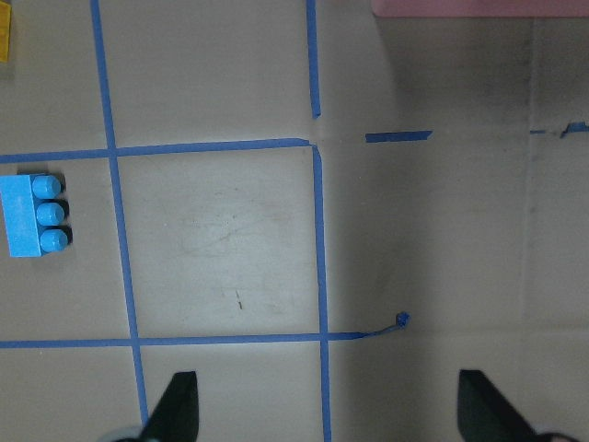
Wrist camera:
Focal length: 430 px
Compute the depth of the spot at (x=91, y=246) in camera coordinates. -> That's 0.523 m.
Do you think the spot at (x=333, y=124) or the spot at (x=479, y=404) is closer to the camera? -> The spot at (x=479, y=404) is closer to the camera.
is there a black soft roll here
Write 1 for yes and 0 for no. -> 0
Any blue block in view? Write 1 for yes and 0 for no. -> 1
